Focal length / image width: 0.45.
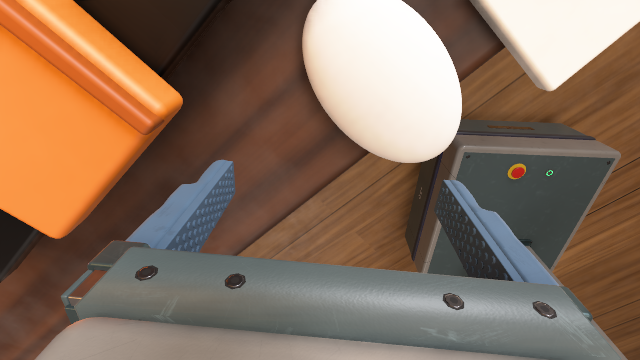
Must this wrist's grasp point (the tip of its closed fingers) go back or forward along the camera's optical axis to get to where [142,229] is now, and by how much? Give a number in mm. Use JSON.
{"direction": "back", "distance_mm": 61}

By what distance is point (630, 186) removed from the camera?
3.740ft

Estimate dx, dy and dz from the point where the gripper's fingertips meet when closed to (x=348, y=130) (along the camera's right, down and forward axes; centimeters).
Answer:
(1.3, -4.1, 6.1)

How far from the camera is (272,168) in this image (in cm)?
26.5

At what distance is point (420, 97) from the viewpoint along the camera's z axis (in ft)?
0.645

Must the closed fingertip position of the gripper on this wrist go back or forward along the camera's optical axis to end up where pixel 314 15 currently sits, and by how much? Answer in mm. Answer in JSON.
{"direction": "forward", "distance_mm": 27}

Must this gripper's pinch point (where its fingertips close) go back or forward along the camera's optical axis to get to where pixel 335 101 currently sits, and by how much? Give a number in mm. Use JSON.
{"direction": "forward", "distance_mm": 48}

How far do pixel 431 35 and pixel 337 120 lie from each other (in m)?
0.081

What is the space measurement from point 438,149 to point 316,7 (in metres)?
0.129

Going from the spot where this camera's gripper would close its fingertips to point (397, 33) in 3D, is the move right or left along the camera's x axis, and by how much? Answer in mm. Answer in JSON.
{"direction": "right", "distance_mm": 38}

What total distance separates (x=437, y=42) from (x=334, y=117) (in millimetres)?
82

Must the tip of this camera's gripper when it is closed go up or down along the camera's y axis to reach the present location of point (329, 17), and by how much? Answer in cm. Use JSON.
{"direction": "up", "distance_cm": 10.4}

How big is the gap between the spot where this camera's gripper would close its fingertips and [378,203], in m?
1.053

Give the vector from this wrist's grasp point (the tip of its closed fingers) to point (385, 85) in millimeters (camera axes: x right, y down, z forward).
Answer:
(34, -65, 31)

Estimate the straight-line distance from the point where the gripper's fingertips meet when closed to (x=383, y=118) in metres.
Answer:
0.073

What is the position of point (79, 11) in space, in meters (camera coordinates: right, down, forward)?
(-0.118, -0.083, 0.147)

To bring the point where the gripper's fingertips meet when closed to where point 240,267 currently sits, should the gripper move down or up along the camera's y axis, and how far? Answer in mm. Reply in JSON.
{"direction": "down", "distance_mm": 18}

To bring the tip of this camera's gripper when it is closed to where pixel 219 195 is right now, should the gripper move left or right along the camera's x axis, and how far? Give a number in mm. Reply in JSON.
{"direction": "left", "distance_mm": 57}

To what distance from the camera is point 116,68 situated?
14.3cm

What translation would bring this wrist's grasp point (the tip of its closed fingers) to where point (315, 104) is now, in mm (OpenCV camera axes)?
(-12, -63, 73)
